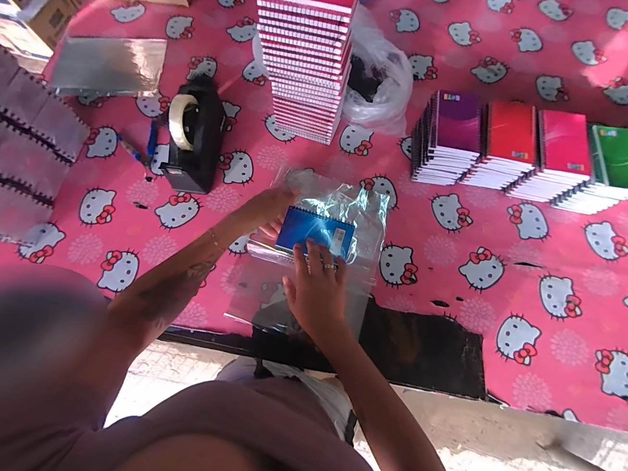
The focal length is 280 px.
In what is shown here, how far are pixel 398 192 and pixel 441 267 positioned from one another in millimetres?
181

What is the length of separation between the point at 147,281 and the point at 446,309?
1.698 feet

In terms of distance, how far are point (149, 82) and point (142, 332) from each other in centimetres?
65.8

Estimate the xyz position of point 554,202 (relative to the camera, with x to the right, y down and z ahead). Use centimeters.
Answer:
(51.6, -7.1, 60.1)

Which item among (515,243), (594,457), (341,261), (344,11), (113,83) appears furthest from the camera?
(594,457)

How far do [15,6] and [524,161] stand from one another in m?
2.461

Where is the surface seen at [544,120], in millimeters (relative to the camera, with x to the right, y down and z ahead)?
(444, -221, 541)

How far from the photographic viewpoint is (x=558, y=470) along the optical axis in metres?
1.272

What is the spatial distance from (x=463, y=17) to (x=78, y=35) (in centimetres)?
103.6

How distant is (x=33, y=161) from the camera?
21.64 inches

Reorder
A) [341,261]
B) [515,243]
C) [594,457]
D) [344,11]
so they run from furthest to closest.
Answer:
[594,457] > [515,243] > [341,261] > [344,11]

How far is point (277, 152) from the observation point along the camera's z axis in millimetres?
640

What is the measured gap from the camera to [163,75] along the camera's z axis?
70.6 centimetres

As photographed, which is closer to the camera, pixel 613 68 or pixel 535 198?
pixel 535 198

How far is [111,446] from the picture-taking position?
0.634 feet

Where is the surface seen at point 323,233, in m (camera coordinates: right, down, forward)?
(0.017, -0.004, 0.522)

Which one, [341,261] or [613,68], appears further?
[613,68]

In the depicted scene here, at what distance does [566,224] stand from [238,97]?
2.598 ft

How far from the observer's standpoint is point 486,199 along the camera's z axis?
0.611m

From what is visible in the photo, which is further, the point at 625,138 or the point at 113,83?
the point at 113,83

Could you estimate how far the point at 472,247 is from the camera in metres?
0.579

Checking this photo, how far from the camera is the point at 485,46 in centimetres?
73.7

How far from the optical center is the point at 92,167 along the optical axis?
629 mm
